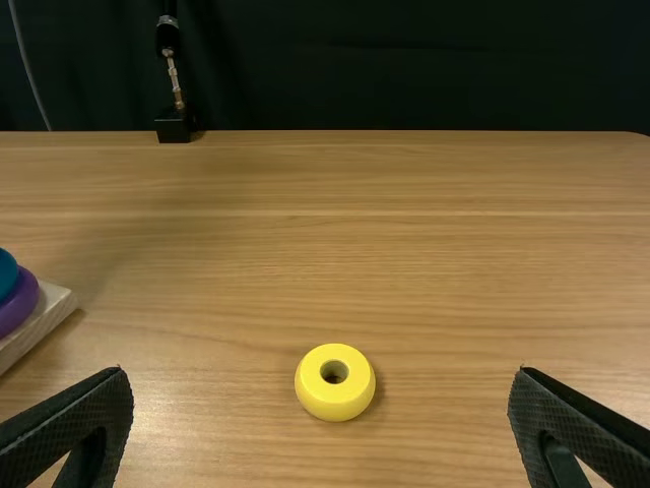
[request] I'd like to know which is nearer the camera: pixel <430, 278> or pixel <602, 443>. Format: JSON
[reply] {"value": "pixel <602, 443>"}
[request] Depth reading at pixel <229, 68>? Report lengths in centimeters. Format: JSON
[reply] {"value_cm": 66}
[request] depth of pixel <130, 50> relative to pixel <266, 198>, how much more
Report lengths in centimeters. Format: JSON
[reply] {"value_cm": 21}
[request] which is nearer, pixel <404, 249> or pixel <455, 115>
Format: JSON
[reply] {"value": "pixel <404, 249>"}
